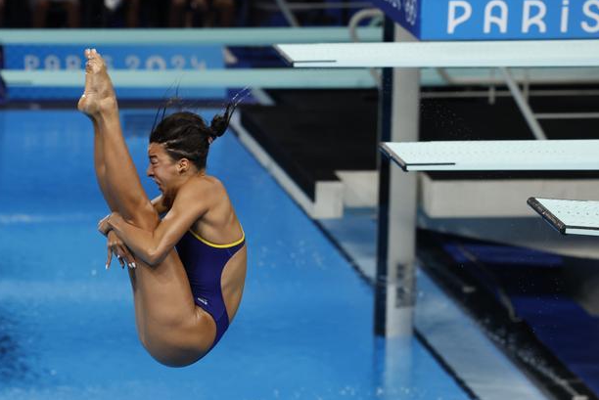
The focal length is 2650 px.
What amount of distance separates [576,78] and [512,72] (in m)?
0.87

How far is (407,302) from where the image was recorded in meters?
13.4

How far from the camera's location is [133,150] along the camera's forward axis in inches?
789

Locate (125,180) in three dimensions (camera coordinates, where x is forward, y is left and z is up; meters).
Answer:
(7.95, 0.52, 0.06)

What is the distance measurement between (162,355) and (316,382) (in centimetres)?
357

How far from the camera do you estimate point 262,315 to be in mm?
13876

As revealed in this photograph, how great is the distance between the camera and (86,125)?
874 inches

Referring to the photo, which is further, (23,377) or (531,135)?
(531,135)

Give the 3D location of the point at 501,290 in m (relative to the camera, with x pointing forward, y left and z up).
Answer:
(14.78, -1.13, -0.51)

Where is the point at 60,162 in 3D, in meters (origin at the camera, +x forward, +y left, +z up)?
(19.75, 1.79, 0.28)

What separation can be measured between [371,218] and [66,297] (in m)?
4.02

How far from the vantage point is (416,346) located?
1306cm

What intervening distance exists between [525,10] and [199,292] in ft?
5.25

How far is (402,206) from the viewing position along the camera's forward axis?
13.1 metres

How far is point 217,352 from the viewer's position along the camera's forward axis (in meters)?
12.8

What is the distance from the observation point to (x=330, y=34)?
20123mm

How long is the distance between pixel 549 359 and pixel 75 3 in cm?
1331

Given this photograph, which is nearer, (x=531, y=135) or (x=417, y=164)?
(x=417, y=164)

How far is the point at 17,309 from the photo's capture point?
542 inches

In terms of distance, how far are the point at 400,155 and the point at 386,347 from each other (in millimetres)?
5057

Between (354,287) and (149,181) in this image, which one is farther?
(149,181)

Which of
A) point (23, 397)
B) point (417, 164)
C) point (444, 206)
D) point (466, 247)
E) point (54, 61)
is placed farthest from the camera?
point (54, 61)

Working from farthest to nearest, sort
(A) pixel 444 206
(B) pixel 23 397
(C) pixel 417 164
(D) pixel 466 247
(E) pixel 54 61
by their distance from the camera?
(E) pixel 54 61 → (D) pixel 466 247 → (A) pixel 444 206 → (B) pixel 23 397 → (C) pixel 417 164
